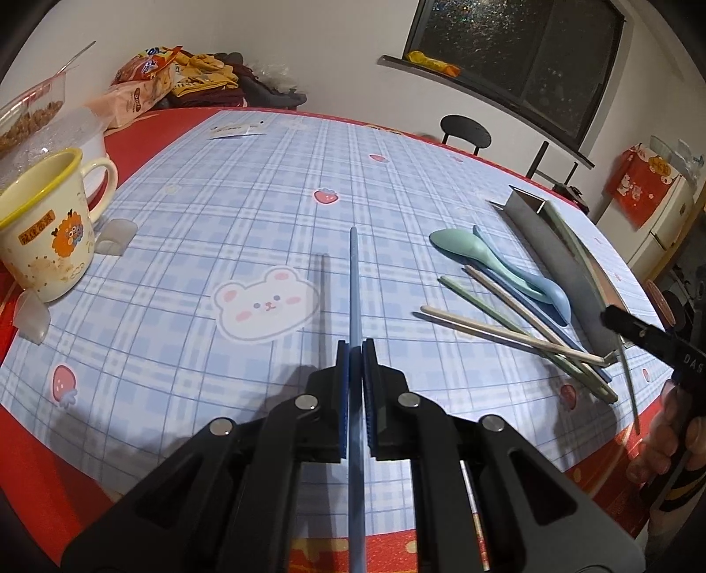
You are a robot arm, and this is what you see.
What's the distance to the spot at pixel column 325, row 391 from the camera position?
About 0.086 meters.

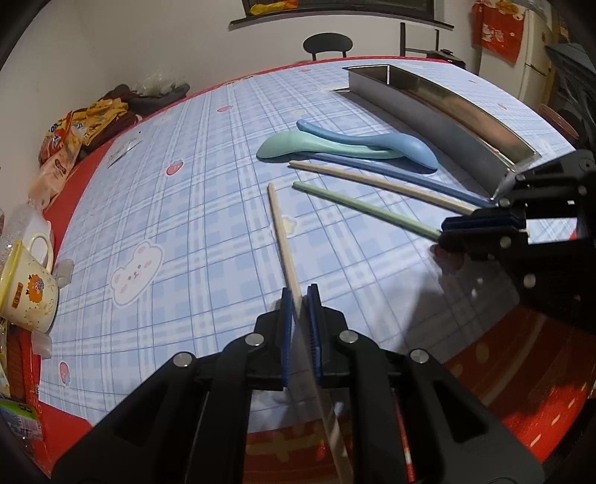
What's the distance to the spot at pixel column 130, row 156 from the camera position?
About 0.304 meters.

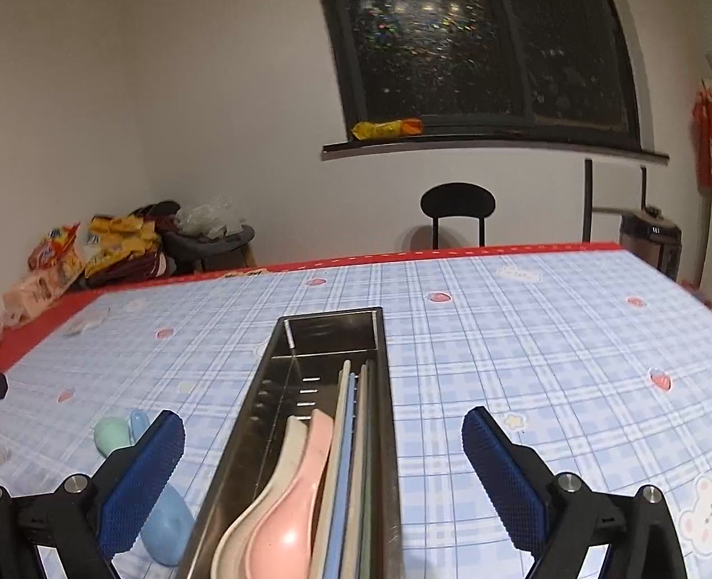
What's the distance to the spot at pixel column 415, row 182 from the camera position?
About 1.216 meters.

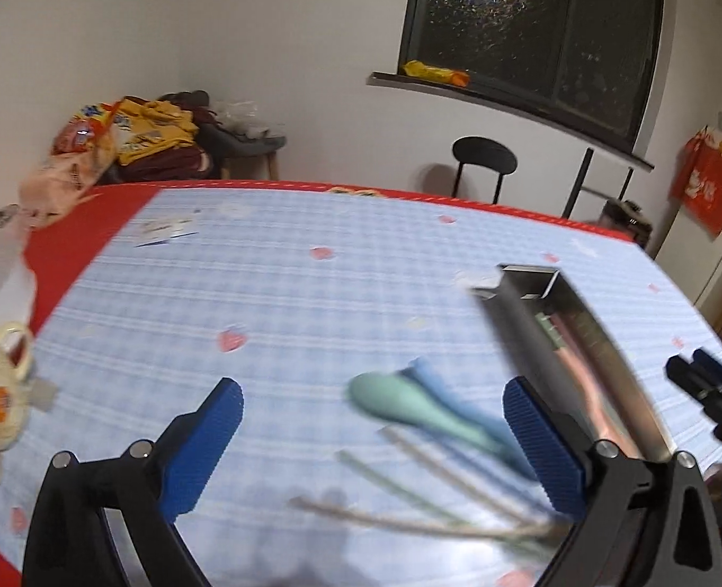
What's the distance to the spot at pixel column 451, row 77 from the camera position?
About 0.987 meters.

